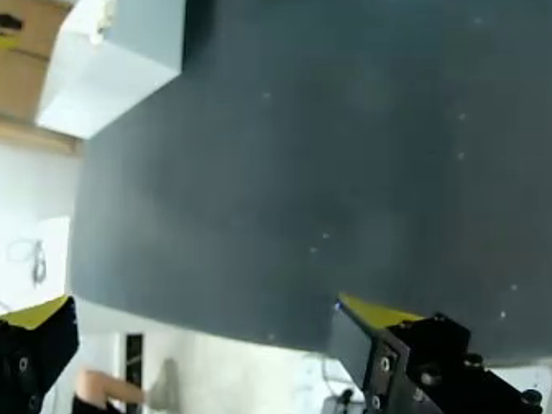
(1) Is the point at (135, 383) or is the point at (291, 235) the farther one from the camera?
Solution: The point at (135, 383).
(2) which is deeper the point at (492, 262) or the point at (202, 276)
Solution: The point at (202, 276).
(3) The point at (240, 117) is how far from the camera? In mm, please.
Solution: 421 millimeters.
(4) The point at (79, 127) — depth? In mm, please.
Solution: 673 millimeters.
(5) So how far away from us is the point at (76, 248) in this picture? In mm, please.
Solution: 688 millimeters.
